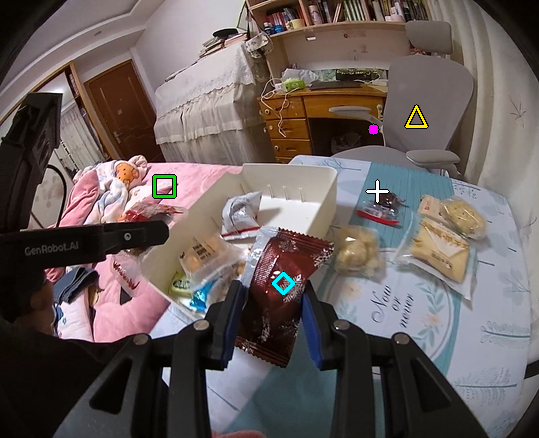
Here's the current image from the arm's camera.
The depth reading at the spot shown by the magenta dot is 131.5 centimeters.
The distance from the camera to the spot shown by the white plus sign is 39.1 centimeters.
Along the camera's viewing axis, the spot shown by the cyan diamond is 11.1 centimeters out.
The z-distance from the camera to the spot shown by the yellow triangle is 57.4 centimeters.
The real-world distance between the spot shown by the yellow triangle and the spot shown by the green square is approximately 120.7 centimeters.
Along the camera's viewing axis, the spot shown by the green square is 94.7 centimeters out.
